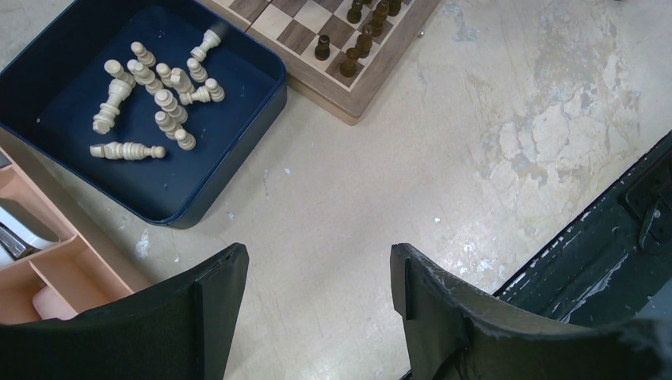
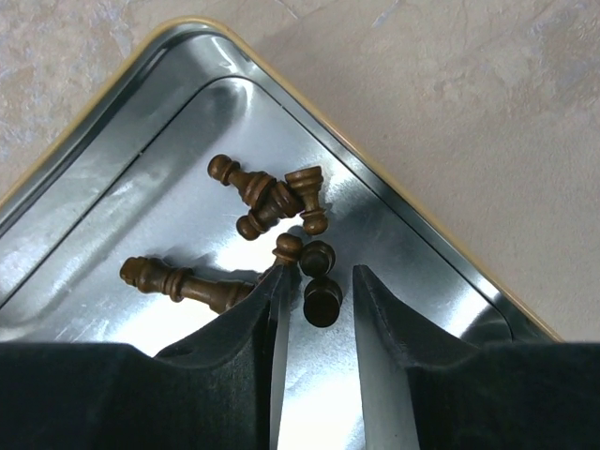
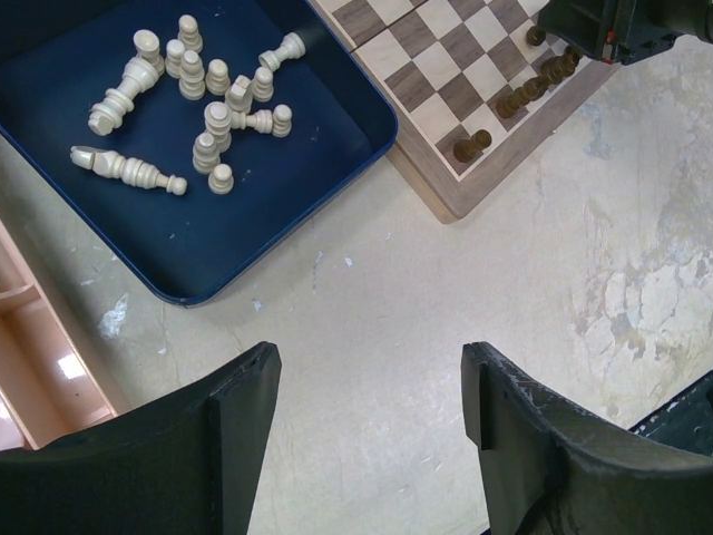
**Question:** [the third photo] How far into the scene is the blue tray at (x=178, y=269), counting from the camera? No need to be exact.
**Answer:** 318 mm

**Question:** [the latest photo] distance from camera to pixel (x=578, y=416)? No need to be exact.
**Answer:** 85 mm

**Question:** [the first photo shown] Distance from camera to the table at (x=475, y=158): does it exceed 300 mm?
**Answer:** Yep

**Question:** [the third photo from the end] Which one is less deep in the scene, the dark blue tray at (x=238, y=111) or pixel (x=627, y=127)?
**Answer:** The dark blue tray at (x=238, y=111)

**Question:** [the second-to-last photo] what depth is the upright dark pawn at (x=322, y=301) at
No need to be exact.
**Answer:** 146 mm

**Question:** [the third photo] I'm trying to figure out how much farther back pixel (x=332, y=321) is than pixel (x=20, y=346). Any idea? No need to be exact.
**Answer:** 71 mm

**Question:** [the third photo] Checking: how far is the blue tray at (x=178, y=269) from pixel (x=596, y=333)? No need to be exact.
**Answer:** 345 mm

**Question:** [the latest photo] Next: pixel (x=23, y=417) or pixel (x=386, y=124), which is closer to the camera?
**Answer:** Pixel (x=23, y=417)

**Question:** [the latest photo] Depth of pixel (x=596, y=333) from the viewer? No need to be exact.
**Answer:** 409 mm

